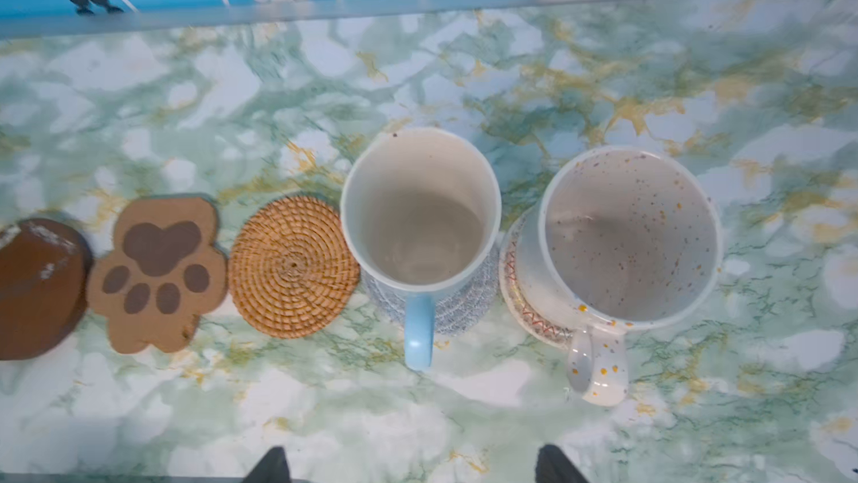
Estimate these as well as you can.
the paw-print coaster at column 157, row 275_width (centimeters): 12
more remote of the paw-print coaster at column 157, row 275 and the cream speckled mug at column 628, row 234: paw-print coaster
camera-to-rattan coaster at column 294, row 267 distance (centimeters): 30
